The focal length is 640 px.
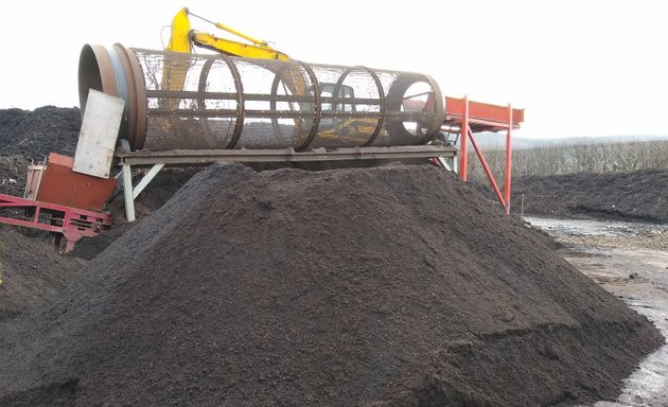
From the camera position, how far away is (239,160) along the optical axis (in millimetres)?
9328

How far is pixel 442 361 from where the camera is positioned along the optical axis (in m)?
3.59

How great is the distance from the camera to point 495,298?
4.46 meters

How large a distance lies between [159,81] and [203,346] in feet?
19.6

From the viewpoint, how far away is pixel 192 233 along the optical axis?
4426 millimetres

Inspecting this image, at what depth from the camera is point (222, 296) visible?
12.8ft

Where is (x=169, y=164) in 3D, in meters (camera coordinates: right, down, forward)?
(-2.34, -0.55, 9.03)

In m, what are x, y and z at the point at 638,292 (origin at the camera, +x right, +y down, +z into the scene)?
(3.85, 1.12, 8.04)

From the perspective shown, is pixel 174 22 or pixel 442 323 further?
pixel 174 22

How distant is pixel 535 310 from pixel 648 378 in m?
0.98

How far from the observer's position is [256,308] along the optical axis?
150 inches

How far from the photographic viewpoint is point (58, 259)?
22.2 ft

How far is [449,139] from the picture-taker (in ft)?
40.8

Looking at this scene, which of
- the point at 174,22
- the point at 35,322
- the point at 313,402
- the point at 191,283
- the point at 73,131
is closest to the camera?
the point at 313,402

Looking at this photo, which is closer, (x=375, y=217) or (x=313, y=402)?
(x=313, y=402)

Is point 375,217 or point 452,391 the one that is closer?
point 452,391

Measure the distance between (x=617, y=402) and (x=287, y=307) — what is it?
7.46 feet

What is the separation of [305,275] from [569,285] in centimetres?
263

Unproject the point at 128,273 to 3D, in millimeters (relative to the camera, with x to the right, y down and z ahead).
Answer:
(-1417, 487, 4398)

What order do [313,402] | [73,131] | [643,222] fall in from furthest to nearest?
[643,222]
[73,131]
[313,402]

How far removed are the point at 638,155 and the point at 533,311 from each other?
2459 cm

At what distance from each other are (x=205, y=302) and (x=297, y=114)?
246 inches

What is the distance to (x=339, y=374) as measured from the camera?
349 centimetres
